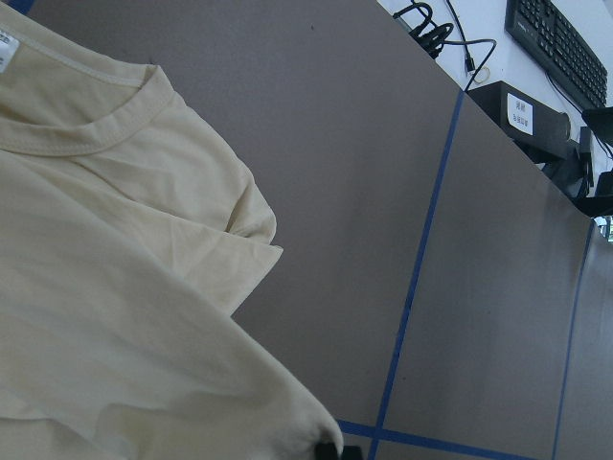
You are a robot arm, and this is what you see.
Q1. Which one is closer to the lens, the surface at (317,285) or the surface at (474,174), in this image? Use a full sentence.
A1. Between the surface at (474,174) and the surface at (317,285), the nearer to the camera turns out to be the surface at (317,285).

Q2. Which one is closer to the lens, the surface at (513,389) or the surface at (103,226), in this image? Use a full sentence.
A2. Between the surface at (103,226) and the surface at (513,389), the nearer to the camera turns out to be the surface at (103,226).

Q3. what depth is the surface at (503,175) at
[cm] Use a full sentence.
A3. Measured from the camera, the surface at (503,175) is 59.4 centimetres away.

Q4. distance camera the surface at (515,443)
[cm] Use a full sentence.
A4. The surface at (515,443) is at a depth of 59.5 centimetres.

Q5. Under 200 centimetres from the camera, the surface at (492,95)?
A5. yes

